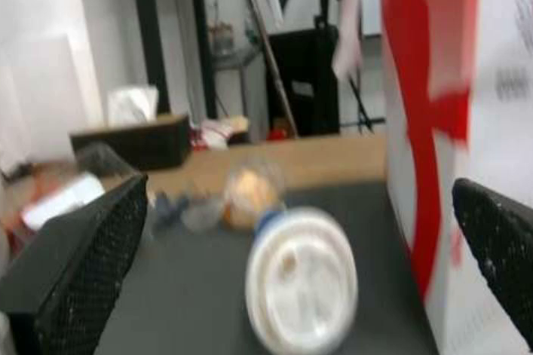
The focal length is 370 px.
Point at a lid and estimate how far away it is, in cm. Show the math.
Position in the image: (300, 273)
Endpoints: (246, 286), (356, 286)
Size in the image = 356 - 246 = 110 px
Physical size: about 8.8 cm
Depth = focal length * physical size / size in the image = 370 * 8.8 / 110 = 29.6 cm
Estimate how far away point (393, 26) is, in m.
0.345
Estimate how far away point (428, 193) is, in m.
0.283
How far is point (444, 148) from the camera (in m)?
0.250
